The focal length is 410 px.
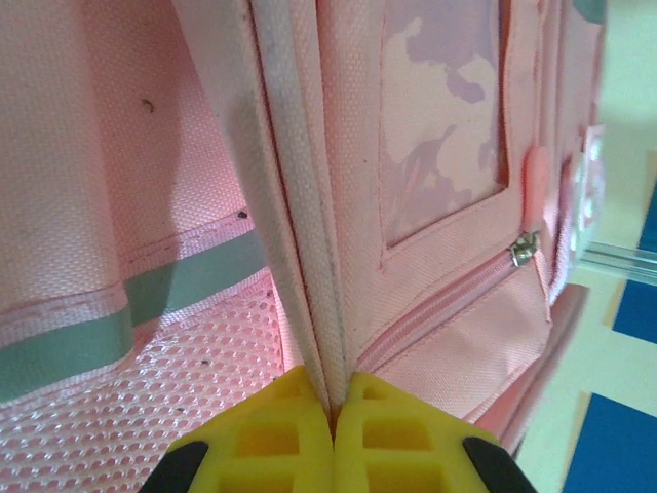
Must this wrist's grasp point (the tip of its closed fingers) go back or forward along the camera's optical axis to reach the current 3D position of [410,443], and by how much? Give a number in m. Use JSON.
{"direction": "back", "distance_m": 0.023}

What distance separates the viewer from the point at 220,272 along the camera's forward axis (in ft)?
0.35

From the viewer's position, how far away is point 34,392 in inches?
3.10

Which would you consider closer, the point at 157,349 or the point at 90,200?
the point at 90,200

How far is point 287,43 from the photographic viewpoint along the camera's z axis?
63 mm

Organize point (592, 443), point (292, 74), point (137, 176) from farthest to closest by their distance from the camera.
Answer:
1. point (592, 443)
2. point (137, 176)
3. point (292, 74)

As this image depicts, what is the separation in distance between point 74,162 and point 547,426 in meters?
0.76

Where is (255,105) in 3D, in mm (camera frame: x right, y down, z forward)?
(-12, -23, 66)

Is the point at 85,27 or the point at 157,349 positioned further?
the point at 157,349

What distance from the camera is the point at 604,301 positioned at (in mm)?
699

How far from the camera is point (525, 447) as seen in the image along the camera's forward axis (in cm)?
64.5

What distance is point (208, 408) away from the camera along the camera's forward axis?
10.6cm

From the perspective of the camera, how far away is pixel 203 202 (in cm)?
10.0

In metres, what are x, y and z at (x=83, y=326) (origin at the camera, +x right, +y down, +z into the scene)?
(-0.050, 0.016, 0.081)

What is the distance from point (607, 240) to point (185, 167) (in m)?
0.79

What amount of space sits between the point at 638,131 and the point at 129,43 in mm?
584

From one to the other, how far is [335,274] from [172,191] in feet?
0.15

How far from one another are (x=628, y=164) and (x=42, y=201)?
651 mm

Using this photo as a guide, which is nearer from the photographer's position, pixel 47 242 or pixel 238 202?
pixel 47 242

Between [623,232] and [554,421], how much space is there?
1.077ft

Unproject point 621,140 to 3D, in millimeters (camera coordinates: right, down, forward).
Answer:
(369, -133, 503)

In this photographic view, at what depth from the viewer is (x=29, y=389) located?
0.08 meters

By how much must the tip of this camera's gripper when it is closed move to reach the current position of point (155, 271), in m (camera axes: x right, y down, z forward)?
(-0.043, -0.029, 0.003)

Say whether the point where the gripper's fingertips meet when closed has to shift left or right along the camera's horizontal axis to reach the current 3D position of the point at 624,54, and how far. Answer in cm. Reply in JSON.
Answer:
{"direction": "right", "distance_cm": 30.3}

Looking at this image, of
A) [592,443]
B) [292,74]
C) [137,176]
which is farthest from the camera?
[592,443]

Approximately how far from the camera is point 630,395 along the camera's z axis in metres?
0.62

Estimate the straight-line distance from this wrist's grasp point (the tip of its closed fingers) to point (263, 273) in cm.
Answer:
3.9
